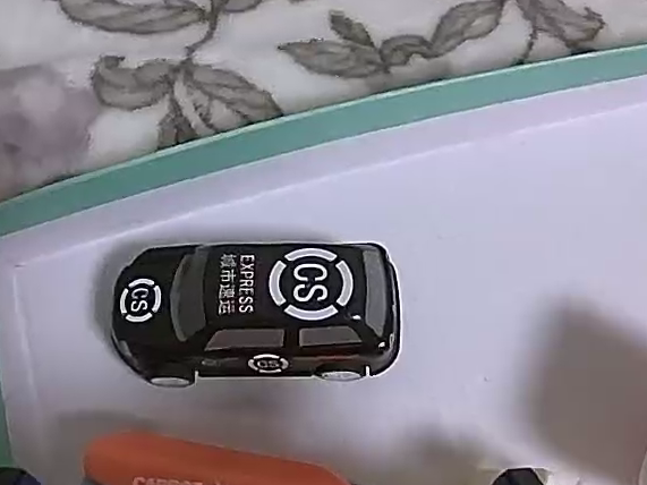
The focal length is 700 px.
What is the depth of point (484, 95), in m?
0.181
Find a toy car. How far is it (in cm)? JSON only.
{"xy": [215, 306], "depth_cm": 15.9}
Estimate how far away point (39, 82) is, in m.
0.211
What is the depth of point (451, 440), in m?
0.172
